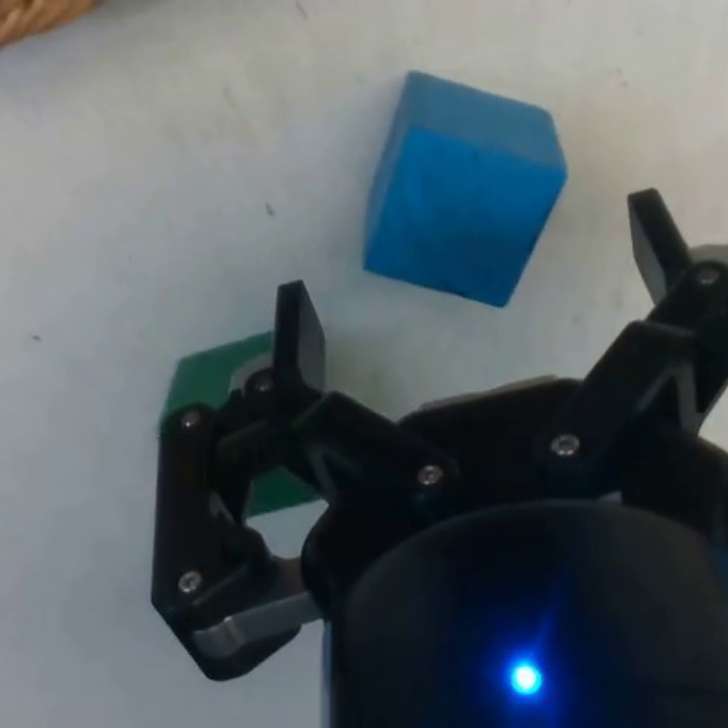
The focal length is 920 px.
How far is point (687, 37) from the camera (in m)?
0.291
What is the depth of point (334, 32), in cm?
29.5
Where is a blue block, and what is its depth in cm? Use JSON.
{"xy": [463, 188], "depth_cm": 27.0}
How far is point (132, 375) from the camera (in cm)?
38.0
